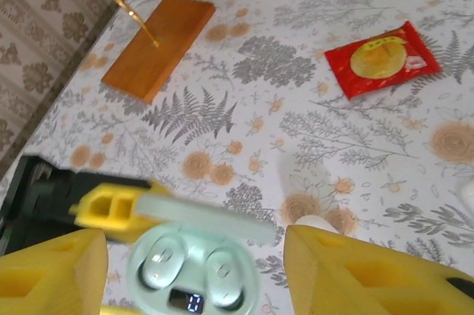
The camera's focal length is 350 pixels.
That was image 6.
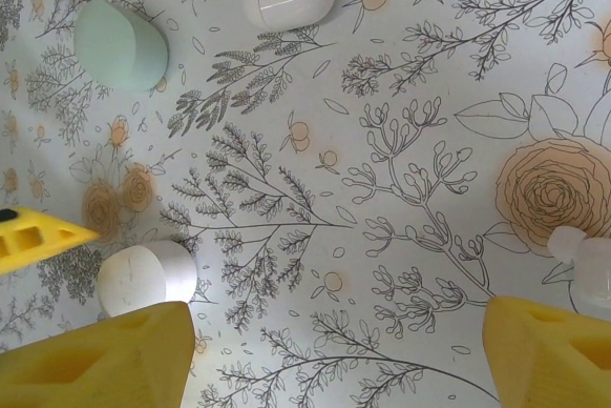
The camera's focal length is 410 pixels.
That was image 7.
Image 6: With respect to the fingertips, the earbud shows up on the left side of the frame.
